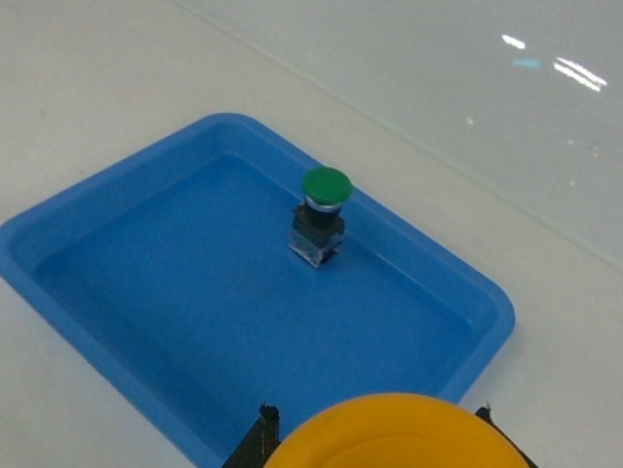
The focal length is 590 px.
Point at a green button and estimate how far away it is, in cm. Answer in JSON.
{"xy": [329, 187], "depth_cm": 43.2}
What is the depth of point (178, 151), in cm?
50.7
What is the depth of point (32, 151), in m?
0.517
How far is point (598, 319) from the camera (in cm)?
50.3
